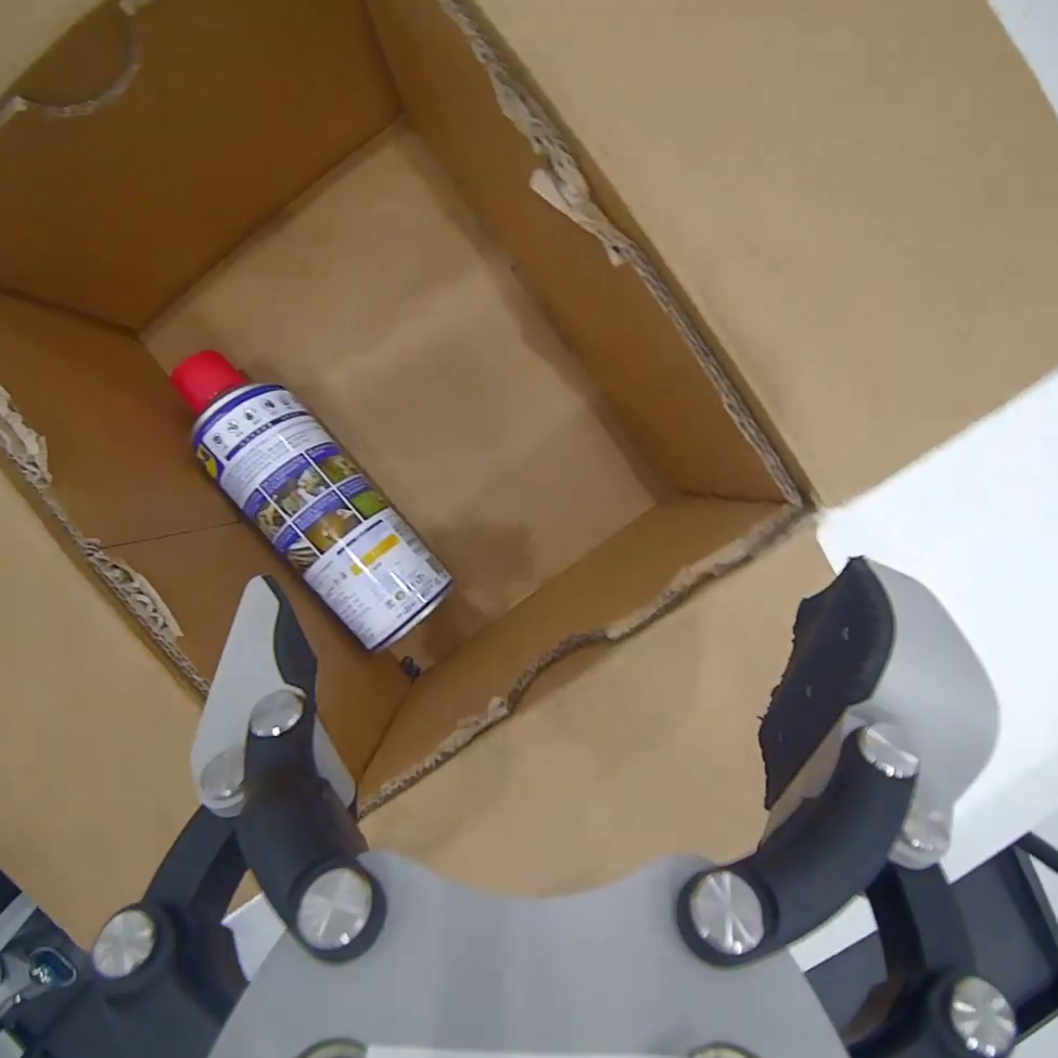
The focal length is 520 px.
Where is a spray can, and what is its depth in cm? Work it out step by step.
Pixel: (255, 440)
Opposite edges: (183, 359), (420, 622)
Size in the image = √((420 − 183)² + (622 − 359)²) = 354 px
True size ≈ 19.6 cm
Depth = focal length × true size / size in the image = 520 × 19.6 / 354 = 28.8 cm
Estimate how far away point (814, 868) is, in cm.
6.0
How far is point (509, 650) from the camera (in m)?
0.263
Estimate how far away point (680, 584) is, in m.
0.200
